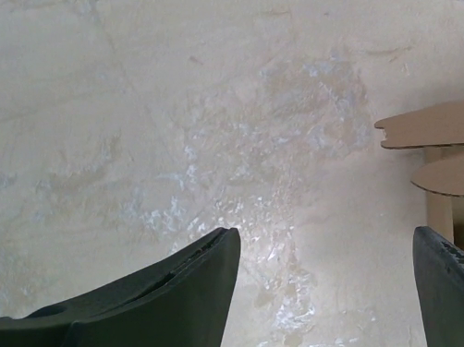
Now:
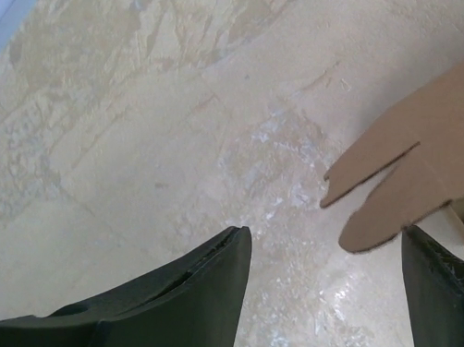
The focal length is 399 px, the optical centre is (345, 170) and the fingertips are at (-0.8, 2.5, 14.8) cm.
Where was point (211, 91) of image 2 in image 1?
[288, 7]
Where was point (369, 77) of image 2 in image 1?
[427, 75]
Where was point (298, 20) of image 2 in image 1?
out of view
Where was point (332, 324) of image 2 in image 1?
[286, 258]
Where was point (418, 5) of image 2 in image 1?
out of view
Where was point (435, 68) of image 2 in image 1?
out of view
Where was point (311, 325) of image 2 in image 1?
[267, 250]
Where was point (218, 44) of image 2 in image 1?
out of view
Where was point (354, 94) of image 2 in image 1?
[408, 81]
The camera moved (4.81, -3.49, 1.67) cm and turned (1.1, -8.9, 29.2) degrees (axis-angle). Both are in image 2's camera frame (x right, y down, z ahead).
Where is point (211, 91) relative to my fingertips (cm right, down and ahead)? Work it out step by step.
Match in image 1: (288, 7)
Lens distortion: small
Corrected for the turn = (288, 7) rotated by (-1.1, 8.9, -29.2) degrees = (280, 51)
Shift in x = 280 - 211 = 69 px
Pixels from centre = 280 - 345 = -65 px
Depth = (focal length × move right - pixels from centre × move ahead) / shift = (399 × 4.81 - (-65) × 1.67) / 69 = (1919.19 - (-108.55)) / 69 = 2027.74 / 69 = 29.4 cm
Right of the camera = (x - centre x) × depth / focal length = (211 - 345) × 29.4 / 399 = -9.9 cm
Down from the camera = (y - centre y) × depth / focal length = (91 - 170) × 29.4 / 399 = -5.8 cm
From the fingertips = (right, down, depth) - fingertips = (-9.9, -5.8, 29.4) - (-0.8, 2.5, 14.8) = (-9.1, -8.3, 14.6) cm
Is that point where the fingertips would close? no
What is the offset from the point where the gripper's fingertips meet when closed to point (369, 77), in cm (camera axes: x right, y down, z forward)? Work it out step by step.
Match in image 1: (427, 75)
Lens distortion: small
Corrected for the turn = (427, 75) rotated by (-1.1, 8.9, -29.2) degrees = (433, 35)
Shift in x = 433 - 369 = 64 px
Pixels from centre = 433 - 345 = 88 px
Depth = (focal length × move right - pixels from centre × move ahead) / shift = (399 × 4.81 - 88 × 1.67) / 64 = (1919.19 - 146.96) / 64 = 1772.23 / 64 = 27.7 cm
Right of the camera = (x - centre x) × depth / focal length = (369 - 345) × 27.7 / 399 = 1.7 cm
Down from the camera = (y - centre y) × depth / focal length = (77 - 170) × 27.7 / 399 = -6.5 cm
From the fingertips = (right, down, depth) - fingertips = (1.7, -6.5, 27.7) - (-0.8, 2.5, 14.8) = (2.5, -9.0, 12.9) cm
Is that point where the fingertips would close? no
